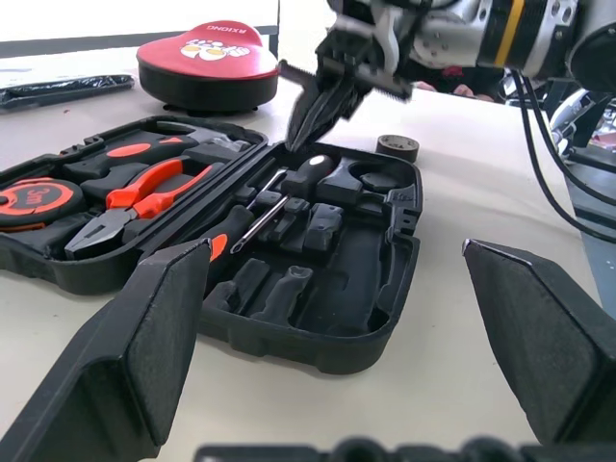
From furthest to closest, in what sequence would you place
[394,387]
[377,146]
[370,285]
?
[377,146]
[370,285]
[394,387]

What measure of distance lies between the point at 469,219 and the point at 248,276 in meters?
0.211

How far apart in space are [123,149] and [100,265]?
15.2 cm

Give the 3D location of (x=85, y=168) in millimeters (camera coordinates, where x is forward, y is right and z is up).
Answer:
(285, -168, 49)

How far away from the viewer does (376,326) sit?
19.2cm

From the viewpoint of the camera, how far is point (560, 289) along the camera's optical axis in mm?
69

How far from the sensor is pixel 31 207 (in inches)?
9.17

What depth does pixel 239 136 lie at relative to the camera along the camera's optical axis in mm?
389

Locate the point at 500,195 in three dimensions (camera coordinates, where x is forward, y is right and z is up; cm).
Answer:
(37.6, 19.1, 3.8)

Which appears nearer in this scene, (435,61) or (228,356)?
(228,356)

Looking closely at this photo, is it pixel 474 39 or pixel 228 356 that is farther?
pixel 474 39

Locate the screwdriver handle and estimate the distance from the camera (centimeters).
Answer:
(310, 172), 31.5 centimeters

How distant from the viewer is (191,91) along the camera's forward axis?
1.551 ft

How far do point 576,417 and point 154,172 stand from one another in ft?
0.944

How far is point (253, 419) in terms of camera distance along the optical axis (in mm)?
160

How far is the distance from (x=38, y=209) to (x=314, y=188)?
187mm

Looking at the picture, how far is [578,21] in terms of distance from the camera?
0.269 m

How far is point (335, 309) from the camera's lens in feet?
0.681
